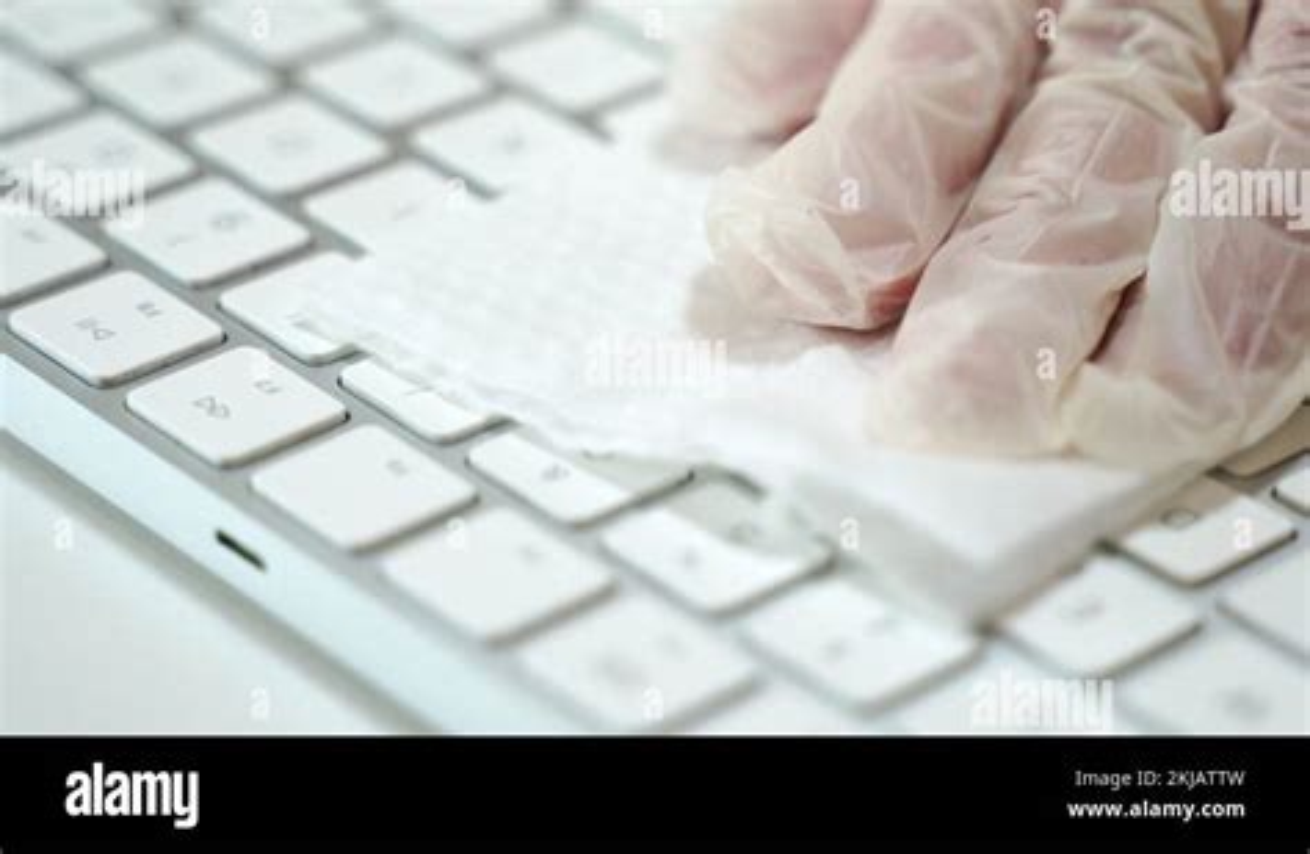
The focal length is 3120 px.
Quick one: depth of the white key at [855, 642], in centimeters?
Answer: Somewhere near 24 centimeters.
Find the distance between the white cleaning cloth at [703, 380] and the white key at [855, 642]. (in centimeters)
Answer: Roughly 3 centimeters in a straight line.
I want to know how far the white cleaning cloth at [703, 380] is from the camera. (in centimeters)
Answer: Close to 26 centimeters.
